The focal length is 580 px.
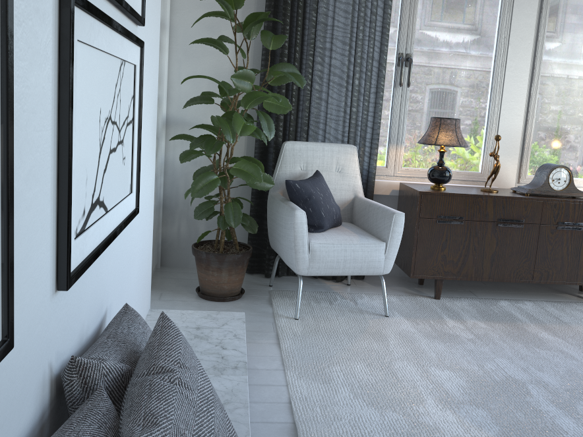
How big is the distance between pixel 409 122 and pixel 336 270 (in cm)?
123

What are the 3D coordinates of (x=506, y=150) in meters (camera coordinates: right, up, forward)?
(1.34, 0.42, 3.63)

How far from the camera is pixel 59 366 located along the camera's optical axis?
3.62 ft

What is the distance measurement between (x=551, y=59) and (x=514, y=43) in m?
0.27

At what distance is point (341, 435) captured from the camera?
1.81 meters

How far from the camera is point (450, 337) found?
8.87 ft

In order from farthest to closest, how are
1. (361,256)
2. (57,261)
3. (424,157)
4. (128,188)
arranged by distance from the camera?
(424,157) > (361,256) > (128,188) > (57,261)

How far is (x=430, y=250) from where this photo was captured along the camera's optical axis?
3184mm

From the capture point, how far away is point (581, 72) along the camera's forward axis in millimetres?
3608

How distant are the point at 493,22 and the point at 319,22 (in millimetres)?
1093

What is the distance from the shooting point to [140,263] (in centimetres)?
207

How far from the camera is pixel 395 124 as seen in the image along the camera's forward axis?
3.53 meters

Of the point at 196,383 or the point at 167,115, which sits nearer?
the point at 196,383

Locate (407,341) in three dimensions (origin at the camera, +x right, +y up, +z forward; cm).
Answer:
(51, -55, 262)

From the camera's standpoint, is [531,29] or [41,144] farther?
[531,29]

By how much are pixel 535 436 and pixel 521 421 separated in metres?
0.09

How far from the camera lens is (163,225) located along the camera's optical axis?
3.52 metres

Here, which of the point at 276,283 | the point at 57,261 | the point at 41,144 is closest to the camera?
the point at 41,144

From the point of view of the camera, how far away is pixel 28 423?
0.94 m

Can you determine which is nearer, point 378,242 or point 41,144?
point 41,144

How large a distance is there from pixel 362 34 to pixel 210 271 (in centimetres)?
156

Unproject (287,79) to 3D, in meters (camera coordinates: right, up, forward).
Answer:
(-0.02, 0.68, 2.85)

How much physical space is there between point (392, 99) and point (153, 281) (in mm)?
1760
